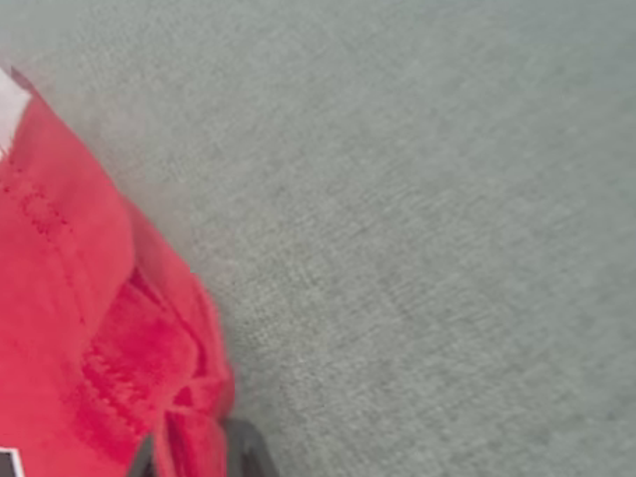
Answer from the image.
Query: From this vantage point, how far off is the surface at <467, 328>, in cm? No need to be exact.
Result: 11 cm
Query: From this vantage point, how far off is the surface at <431, 323>, in cm? No need to be exact.
Result: 11 cm
Query: From this vantage point, how far off is the surface at <106, 360>, in cm? No need to be exact.
Result: 11 cm
Query: From this vantage point, how far off is the surface at <288, 122>, in cm? No need to be exact.
Result: 15 cm
Query: From this vantage point, how far off is the surface at <262, 79>, in cm? No need to be exact.
Result: 16 cm
